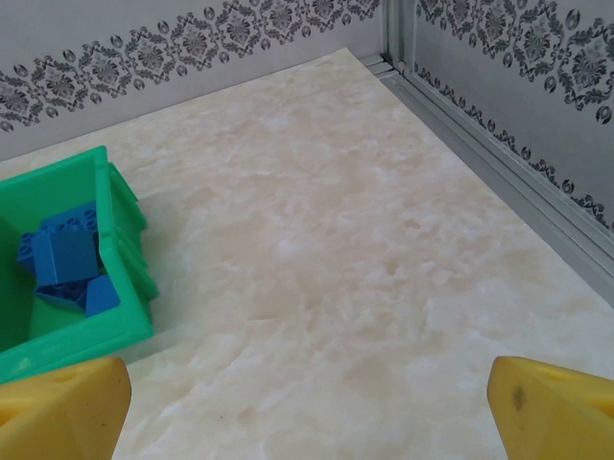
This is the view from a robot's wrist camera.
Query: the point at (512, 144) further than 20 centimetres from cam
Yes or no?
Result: yes
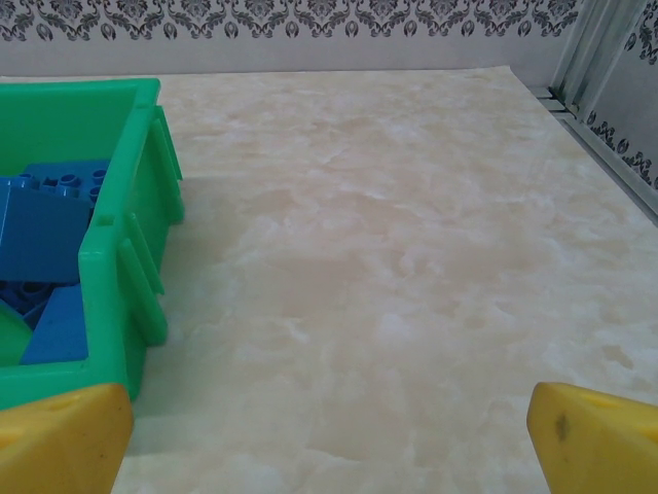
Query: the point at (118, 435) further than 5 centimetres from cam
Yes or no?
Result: yes
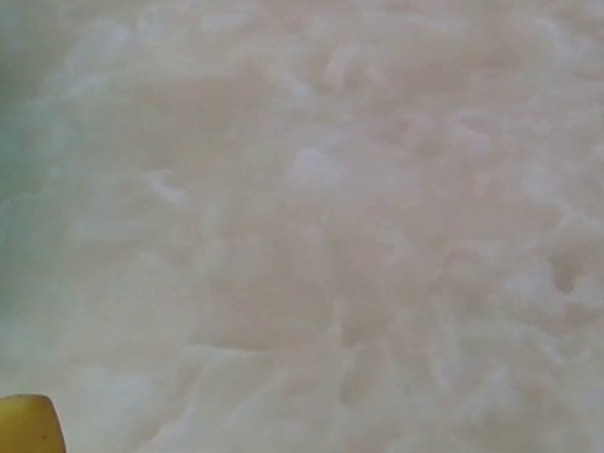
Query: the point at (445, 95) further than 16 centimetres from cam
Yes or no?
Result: yes
